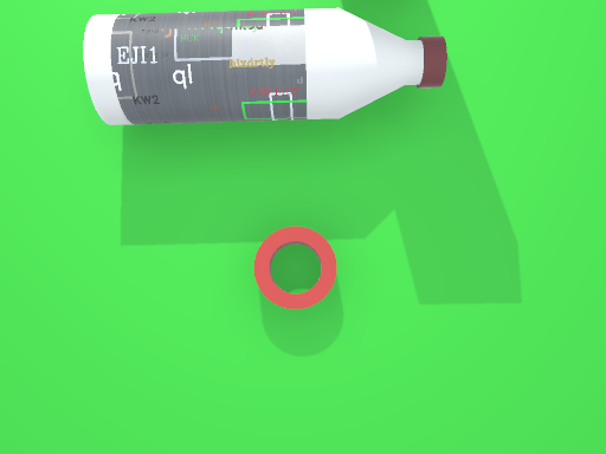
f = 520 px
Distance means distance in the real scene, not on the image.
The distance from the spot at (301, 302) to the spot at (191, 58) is 6.0 inches.
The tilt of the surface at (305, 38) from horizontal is 3 deg.
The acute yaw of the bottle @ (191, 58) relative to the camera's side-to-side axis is 2 deg.
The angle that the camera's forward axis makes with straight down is 7 deg.
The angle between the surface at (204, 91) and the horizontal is 47 deg.
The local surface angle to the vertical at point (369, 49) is 64 deg.
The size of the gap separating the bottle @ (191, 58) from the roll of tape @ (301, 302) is 2.6 inches.
